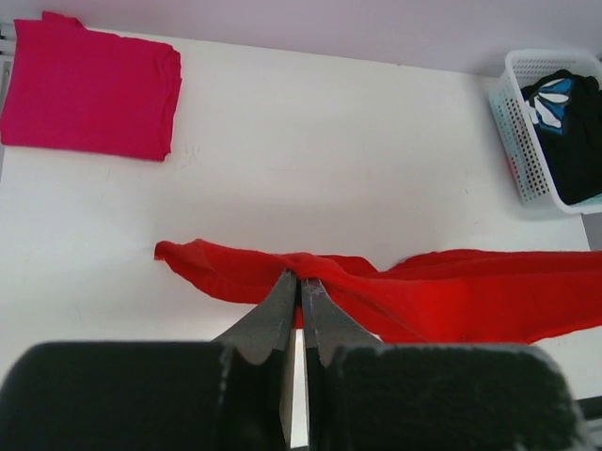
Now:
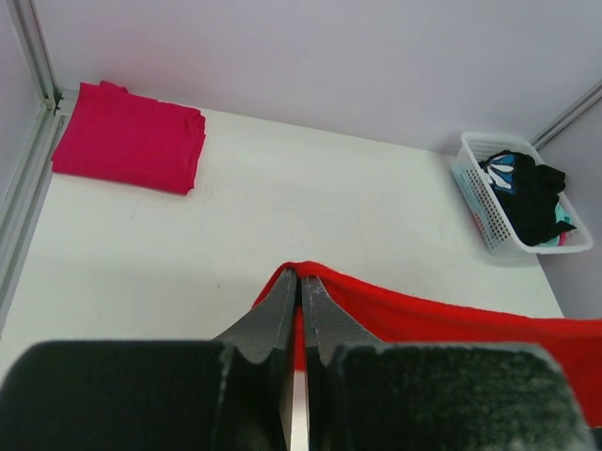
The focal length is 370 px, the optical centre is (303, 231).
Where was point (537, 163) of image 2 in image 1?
[600, 87]
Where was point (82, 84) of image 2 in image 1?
[18, 21]
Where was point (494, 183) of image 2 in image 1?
[539, 121]
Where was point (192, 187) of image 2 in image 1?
[169, 151]
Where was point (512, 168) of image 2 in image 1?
[566, 98]
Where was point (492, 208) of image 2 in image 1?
[532, 155]
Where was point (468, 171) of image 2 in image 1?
[509, 104]
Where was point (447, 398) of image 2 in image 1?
on the gripper
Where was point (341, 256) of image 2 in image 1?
[346, 223]
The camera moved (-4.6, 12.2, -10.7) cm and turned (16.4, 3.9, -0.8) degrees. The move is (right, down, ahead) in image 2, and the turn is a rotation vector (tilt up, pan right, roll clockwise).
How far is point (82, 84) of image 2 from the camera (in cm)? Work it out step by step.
Match in image 1: (18, 21)
Lens distortion: small
Corrected for the turn = (18, 21) rotated by (-16.4, -3.9, 0.8) degrees = (13, 134)
Disparity in x = 13 - 82 = -69 px
Pixels from centre = 13 - 303 = -290 px
Depth = (focal length * move right - pixels from centre * move ahead) / disparity = (370 * (-4.6) - (-290) * (-10.7)) / (-69) = (-1702 - 3103) / (-69) = -4805 / (-69) = 69.6 cm
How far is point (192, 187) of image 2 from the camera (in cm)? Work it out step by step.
Match in image 1: (169, 151)
Lens distortion: small
Corrected for the turn = (169, 151) rotated by (-16.4, -3.9, 0.8) degrees = (143, 255)
Disparity in y = 255 - 187 = 68 px
Pixels from centre = 255 - 231 = 24 px
Depth = (focal length * move down - pixels from centre * move ahead) / disparity = (370 * 12.2 - 24 * (-10.7)) / 68 = (4514 - (-256.8)) / 68 = 4770.8 / 68 = 70.2 cm
